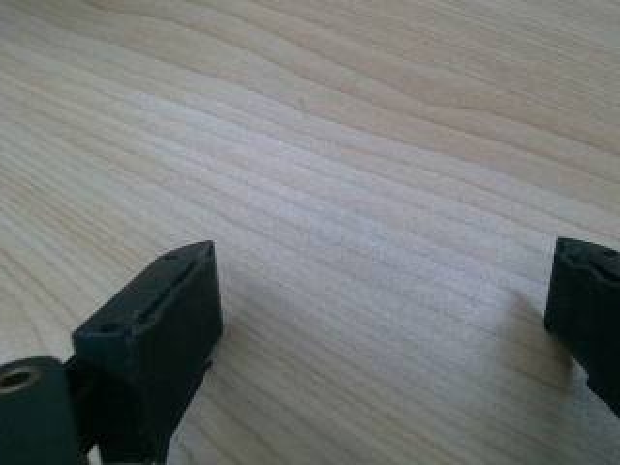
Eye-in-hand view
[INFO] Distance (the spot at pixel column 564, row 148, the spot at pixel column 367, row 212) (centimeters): 6.6
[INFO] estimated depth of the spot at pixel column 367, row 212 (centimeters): 11.7
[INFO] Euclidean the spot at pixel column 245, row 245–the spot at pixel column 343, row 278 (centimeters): 2.8
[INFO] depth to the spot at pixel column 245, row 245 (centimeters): 11.5
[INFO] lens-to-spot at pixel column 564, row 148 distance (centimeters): 12.2
